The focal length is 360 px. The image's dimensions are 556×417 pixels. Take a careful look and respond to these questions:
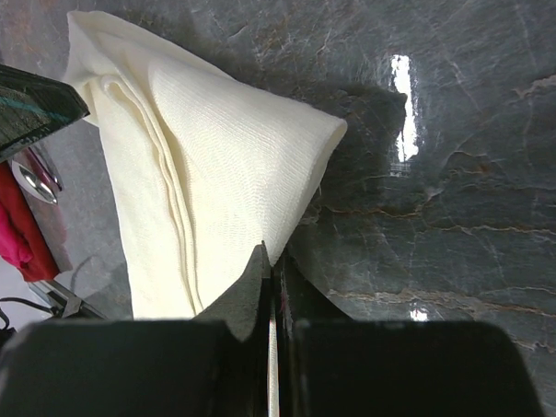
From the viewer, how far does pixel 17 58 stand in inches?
11.96

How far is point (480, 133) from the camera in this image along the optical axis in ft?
0.324

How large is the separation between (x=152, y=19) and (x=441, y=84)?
13.9 cm

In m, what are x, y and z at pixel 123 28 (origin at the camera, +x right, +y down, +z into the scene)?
(-0.076, -0.089, 0.175)

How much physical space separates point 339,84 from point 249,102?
33 mm

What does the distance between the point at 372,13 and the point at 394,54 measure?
0.045 ft

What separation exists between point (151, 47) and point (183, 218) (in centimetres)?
8.8

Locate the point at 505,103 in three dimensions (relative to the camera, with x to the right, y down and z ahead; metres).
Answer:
(0.059, -0.027, 0.092)

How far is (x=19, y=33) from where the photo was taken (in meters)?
0.281

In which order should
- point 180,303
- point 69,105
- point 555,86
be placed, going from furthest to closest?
point 180,303
point 69,105
point 555,86

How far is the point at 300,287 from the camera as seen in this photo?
0.326 ft

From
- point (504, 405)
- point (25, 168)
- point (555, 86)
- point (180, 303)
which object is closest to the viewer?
point (504, 405)

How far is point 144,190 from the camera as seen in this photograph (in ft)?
0.706

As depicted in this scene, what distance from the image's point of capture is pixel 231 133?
13.5 cm

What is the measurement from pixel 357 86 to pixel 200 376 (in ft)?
0.350

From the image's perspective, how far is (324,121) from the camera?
112 millimetres

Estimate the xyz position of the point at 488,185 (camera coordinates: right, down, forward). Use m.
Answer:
(0.061, -0.007, 0.103)

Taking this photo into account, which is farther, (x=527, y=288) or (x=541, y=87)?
(x=527, y=288)

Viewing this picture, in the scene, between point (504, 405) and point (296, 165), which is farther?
point (296, 165)

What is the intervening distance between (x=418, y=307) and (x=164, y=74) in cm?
14.3

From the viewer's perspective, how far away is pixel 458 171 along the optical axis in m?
0.107

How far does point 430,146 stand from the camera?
109mm

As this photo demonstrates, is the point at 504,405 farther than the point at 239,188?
No
